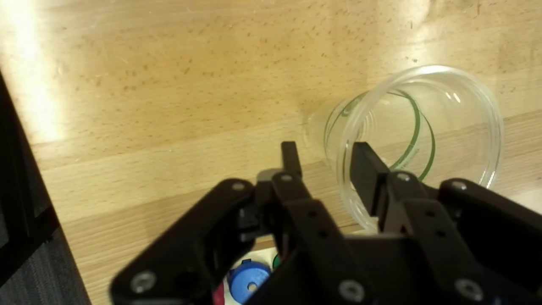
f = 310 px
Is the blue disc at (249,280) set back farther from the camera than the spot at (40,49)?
yes
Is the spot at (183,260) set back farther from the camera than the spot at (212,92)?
no
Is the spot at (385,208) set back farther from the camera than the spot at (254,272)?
no
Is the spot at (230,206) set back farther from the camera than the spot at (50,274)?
no
